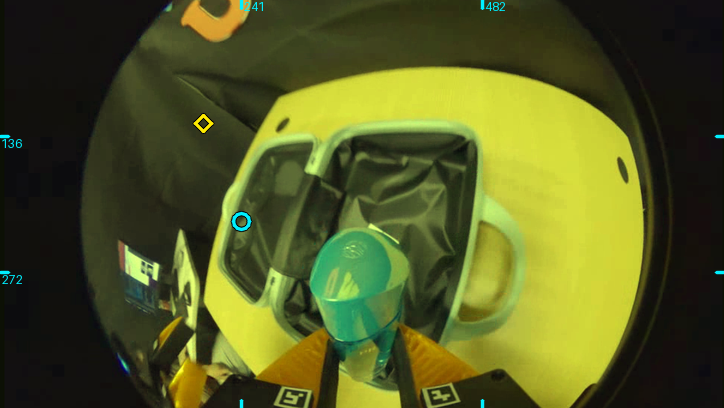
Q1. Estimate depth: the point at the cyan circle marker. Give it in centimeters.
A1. 47.5

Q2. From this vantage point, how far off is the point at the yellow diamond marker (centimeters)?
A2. 63.8

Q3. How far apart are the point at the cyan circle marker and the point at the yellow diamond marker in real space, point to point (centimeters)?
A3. 46.2

